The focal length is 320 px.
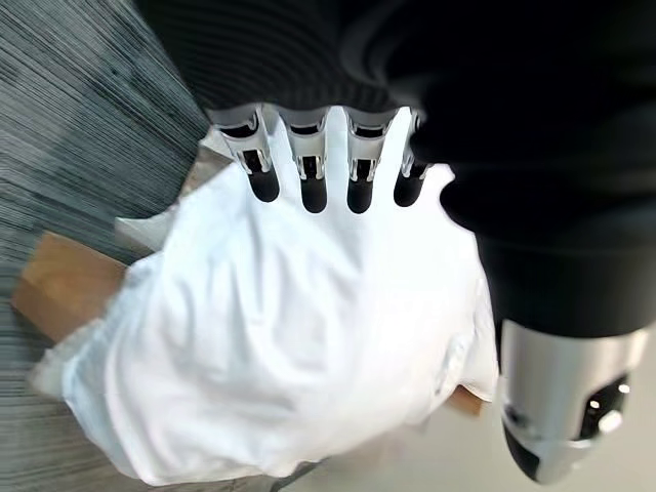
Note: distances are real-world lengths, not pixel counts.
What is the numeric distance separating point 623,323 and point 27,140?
2.414 ft

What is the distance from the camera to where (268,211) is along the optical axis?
336 millimetres

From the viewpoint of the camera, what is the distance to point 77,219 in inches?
23.46

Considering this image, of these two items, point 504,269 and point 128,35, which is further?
point 128,35

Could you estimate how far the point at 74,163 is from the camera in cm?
56.8

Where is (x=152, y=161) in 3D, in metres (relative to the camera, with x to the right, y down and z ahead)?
(-0.385, -0.218, 0.678)

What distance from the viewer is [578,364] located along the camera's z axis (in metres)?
0.073

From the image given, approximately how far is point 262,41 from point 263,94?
0.018m

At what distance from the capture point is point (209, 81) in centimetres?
8.3

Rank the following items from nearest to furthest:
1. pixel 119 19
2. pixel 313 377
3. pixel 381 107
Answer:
pixel 381 107
pixel 313 377
pixel 119 19

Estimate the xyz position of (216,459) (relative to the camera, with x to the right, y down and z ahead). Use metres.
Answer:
(-0.113, 0.187, 0.310)

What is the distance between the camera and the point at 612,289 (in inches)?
2.46

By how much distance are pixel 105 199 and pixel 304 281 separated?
1.778 feet

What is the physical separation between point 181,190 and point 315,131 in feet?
2.338

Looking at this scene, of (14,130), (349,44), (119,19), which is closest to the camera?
(349,44)

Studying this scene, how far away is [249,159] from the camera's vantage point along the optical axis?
144 mm

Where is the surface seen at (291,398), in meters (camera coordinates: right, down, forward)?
(-0.040, 0.125, 0.300)

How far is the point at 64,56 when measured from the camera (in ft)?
1.696

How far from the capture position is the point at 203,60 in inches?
3.01

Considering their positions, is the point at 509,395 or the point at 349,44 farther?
the point at 509,395

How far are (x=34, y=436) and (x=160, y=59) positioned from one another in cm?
79.3

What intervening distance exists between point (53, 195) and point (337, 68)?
0.693m

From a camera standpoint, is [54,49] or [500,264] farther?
[54,49]
